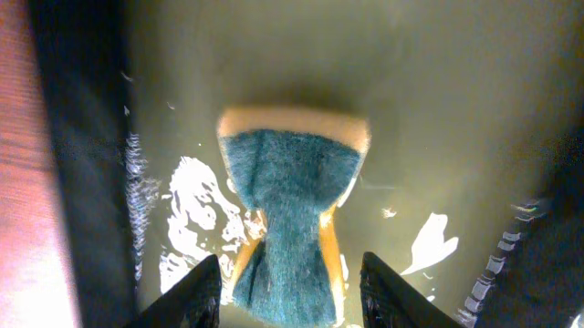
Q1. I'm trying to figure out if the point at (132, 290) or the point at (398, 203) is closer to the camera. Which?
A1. the point at (398, 203)

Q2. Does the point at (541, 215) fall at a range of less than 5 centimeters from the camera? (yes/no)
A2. no

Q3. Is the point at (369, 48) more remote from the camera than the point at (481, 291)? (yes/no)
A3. no

